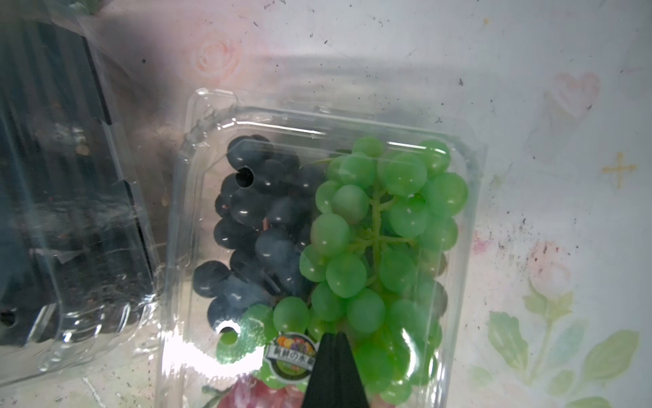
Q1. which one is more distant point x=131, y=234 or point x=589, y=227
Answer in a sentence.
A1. I think point x=589, y=227.

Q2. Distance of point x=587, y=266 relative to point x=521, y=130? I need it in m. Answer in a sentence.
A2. I'd say 0.114 meters.

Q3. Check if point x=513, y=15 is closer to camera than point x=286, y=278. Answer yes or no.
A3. no

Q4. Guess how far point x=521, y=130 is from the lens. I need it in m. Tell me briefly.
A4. Depth: 0.179 meters.

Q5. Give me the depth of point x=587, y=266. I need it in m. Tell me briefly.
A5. 0.182 meters from the camera.

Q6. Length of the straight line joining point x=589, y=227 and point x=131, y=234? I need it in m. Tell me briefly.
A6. About 0.327 meters, straight-line.

